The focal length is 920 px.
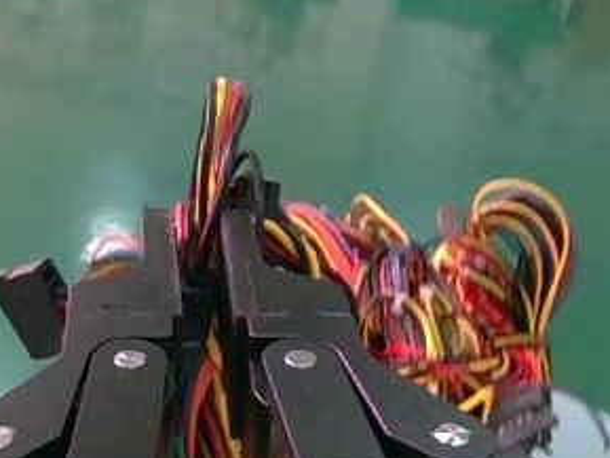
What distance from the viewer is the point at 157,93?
3510 mm

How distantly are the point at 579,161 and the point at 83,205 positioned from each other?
1.93m

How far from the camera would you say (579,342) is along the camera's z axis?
2.65 meters

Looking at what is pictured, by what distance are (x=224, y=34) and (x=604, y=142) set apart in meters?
1.66

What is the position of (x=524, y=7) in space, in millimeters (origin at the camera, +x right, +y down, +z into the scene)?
(1167, -1215, 5327)

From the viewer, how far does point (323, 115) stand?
3.66m

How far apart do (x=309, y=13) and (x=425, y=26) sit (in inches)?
23.03

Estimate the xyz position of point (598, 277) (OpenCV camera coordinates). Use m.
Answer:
(0.852, 0.145, 2.939)

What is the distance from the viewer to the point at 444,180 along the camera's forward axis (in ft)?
10.94

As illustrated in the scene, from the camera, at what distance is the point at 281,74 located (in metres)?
3.98

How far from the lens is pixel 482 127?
3.81 metres

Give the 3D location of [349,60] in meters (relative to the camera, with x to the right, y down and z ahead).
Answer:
(0.179, -0.756, 4.226)

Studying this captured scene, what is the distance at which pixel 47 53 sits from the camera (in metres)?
3.68

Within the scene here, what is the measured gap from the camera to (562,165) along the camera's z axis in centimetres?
360.6

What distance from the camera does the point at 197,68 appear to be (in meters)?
3.81
